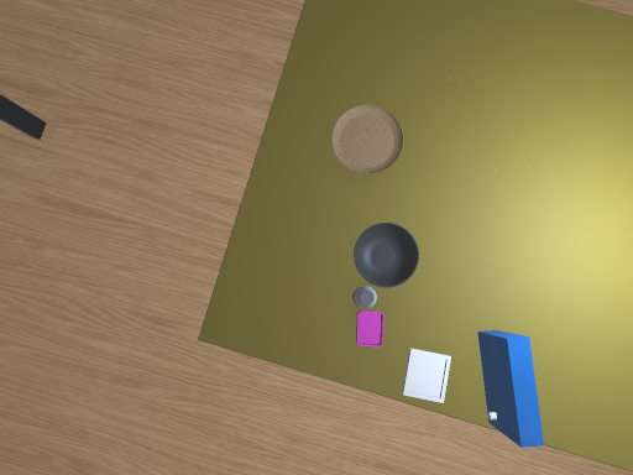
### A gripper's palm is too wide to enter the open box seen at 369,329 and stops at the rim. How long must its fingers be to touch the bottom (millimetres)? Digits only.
37

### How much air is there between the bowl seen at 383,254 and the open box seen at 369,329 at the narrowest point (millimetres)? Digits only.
56

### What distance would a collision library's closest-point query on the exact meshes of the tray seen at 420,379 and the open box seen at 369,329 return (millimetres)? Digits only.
66

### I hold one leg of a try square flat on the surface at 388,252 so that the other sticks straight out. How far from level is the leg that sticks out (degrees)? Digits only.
89

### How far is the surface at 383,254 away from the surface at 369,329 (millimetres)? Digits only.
176

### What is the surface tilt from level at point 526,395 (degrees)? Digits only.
0

